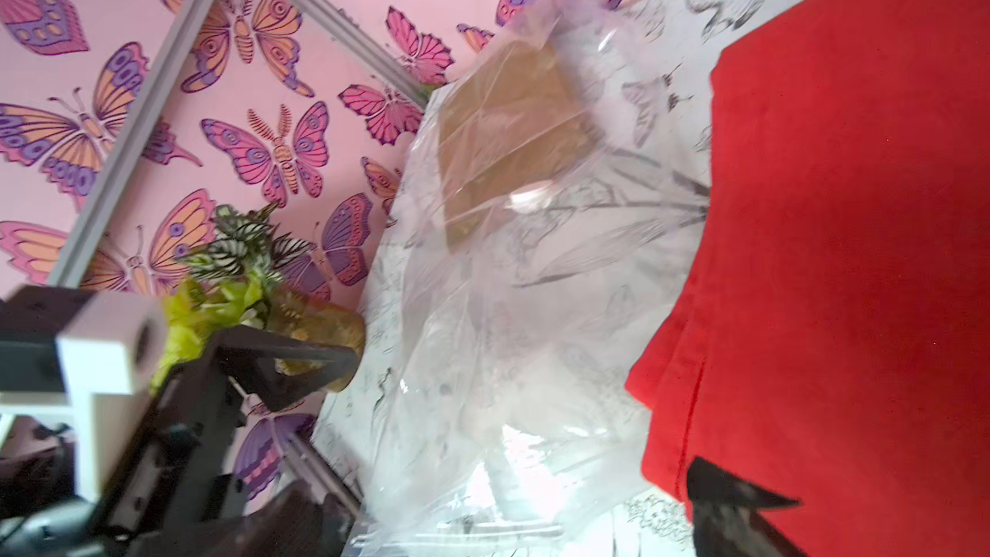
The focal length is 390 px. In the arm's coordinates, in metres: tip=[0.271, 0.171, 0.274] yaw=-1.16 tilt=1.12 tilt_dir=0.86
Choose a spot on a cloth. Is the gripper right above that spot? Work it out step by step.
Cloth: pixel (850, 363)
Going straight down, the gripper lands at: (758, 505)
Offset right in the image ≈ 0.073 m
Offset up in the image ≈ 0.048 m
Image right, in the arm's axes = (cos(yaw), sin(yaw)) = (cos(-1.16), sin(-1.16)) = (0.399, -0.917)
Image up, in the arm's axes = (-sin(yaw), cos(yaw)) = (0.917, 0.399)
Move = offset right * image right + offset up * image up = 0.073 * (0.399, -0.917) + 0.048 * (0.917, 0.399) = (0.073, -0.048) m
Target = tip + move = (0.271, 0.171) + (0.073, -0.048) = (0.344, 0.123) m
Distance to move = sqrt(0.073^2 + (-0.048)^2) = 0.087 m
Lined up (within 0.02 m)? 0.087 >= 0.02, so no
